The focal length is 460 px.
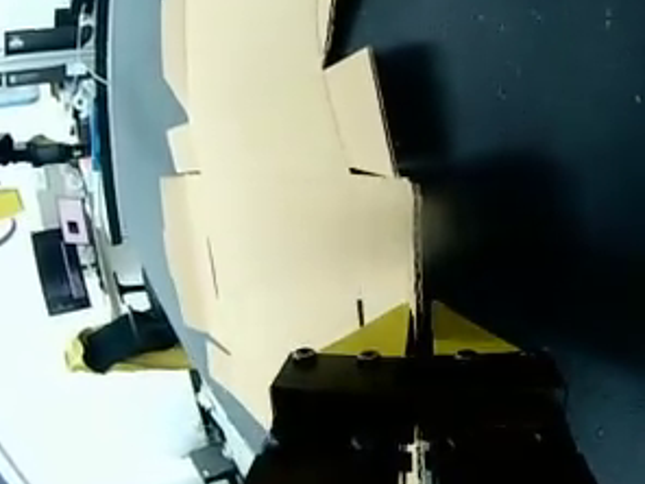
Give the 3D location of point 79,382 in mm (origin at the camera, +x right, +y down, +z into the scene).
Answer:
(-2178, 1317, 3537)

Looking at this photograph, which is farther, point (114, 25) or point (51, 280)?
point (51, 280)

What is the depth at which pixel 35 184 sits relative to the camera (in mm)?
2935

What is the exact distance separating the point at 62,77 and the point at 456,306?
1.530m

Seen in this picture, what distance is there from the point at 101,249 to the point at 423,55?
3171 millimetres

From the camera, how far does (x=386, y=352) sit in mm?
93

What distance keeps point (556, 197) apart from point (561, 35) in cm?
3.8

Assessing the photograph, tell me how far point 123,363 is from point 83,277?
0.879 meters

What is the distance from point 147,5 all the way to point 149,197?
0.221 metres

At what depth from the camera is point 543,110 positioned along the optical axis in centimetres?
9.5

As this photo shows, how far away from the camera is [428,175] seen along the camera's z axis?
133 mm

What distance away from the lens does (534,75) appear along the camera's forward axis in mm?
94

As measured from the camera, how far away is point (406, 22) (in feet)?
0.410

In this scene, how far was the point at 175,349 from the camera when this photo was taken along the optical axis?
9.076ft

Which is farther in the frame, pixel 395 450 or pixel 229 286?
pixel 229 286

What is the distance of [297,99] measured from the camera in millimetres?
171

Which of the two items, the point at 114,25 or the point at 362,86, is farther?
the point at 114,25

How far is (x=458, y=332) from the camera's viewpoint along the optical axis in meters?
0.098

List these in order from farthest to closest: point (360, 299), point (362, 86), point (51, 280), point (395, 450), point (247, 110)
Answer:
point (51, 280)
point (247, 110)
point (360, 299)
point (362, 86)
point (395, 450)

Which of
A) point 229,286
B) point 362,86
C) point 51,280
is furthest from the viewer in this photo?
point 51,280

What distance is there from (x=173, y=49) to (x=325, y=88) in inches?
9.05

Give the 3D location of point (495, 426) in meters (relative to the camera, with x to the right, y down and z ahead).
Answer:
(0.028, 0.033, 0.071)

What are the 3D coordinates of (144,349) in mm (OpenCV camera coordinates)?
(-1120, 701, 2679)
